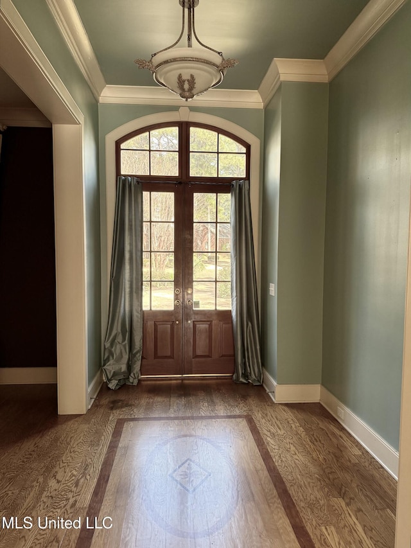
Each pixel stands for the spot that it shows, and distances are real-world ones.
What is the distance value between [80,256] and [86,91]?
64.1 inches

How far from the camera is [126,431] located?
3045 millimetres

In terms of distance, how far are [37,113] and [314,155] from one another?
3041mm

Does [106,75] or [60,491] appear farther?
[106,75]

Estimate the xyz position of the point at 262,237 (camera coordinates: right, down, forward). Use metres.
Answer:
(0.67, -0.43, 4.27)

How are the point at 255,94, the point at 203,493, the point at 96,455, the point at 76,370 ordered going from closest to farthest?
the point at 203,493, the point at 96,455, the point at 76,370, the point at 255,94

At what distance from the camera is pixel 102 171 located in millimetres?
4152

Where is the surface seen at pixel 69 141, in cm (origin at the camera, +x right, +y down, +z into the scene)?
(-120, -118, 321)

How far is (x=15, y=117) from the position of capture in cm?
404

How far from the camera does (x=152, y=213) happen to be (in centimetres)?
428

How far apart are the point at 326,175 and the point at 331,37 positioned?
3.78 feet

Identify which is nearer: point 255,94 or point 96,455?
point 96,455

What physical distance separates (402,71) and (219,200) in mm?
2312

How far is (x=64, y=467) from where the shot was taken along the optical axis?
8.32 feet

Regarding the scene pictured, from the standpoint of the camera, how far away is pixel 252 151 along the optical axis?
14.0ft

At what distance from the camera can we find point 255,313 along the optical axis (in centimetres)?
421

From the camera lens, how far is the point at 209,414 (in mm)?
3387

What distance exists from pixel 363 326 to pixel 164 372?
2.43 m

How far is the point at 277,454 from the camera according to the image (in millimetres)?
2697

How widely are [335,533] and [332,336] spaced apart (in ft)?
5.69

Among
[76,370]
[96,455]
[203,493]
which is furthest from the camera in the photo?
[76,370]

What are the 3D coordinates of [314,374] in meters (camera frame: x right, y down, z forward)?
(1.11, 1.02, 3.67)

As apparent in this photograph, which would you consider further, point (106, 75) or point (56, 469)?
point (106, 75)
